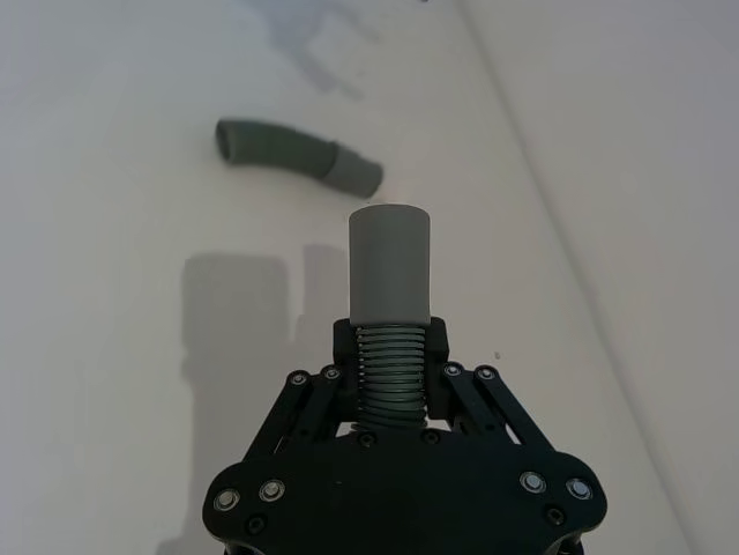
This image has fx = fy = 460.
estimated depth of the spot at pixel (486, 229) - 15 inches
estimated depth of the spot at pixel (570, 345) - 15 inches
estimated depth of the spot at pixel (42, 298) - 8 inches
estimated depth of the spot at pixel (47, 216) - 9 inches
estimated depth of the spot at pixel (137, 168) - 10 inches
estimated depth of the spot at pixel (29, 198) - 9 inches
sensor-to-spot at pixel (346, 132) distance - 13 inches
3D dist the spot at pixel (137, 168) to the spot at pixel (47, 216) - 2 inches
